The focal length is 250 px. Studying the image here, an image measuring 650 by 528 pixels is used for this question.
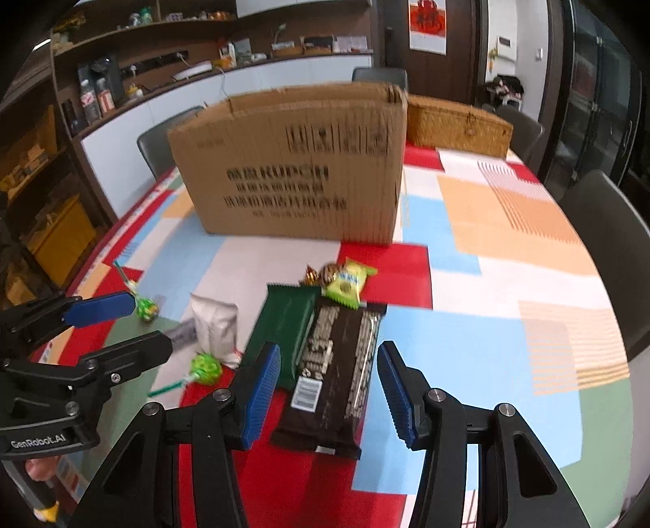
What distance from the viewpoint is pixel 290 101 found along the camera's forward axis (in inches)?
10.53

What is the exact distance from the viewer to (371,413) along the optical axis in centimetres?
16.0

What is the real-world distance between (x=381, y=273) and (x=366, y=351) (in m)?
0.090

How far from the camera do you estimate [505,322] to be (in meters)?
0.194

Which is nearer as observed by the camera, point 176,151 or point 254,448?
point 254,448

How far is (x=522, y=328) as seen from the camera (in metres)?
0.187

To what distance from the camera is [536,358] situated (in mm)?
166

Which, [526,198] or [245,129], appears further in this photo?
[526,198]

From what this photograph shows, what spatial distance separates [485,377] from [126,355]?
9.52 inches

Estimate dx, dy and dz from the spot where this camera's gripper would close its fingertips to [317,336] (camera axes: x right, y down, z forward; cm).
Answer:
(-1.0, 0.7, 5.9)

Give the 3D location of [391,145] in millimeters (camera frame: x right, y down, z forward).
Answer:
(48, -104, 170)

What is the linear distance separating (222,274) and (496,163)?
22.31 inches

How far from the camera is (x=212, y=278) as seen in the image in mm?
252

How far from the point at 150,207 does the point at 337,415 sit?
18.62 inches

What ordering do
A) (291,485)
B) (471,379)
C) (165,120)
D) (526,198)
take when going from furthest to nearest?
(165,120) > (526,198) > (471,379) > (291,485)

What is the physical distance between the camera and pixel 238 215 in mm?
262

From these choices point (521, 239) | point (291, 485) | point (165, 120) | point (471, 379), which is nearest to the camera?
point (291, 485)

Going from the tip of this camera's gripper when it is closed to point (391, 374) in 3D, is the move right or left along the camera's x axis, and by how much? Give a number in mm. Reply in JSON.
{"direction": "right", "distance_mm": 24}

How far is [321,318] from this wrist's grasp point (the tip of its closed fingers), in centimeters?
7.0

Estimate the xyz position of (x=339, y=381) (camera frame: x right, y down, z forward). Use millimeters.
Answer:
(7, 71, 164)

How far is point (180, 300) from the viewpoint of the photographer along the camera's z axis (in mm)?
236

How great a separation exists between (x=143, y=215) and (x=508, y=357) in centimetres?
57.5

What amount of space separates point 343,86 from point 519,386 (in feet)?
1.220

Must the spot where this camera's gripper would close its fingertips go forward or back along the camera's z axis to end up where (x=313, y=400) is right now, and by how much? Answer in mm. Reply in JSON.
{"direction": "forward", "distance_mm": 27}

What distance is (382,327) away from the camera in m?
0.204

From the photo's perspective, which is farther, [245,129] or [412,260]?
[412,260]

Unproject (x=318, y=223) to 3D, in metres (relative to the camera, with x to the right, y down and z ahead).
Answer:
(-0.010, -0.057, 0.253)
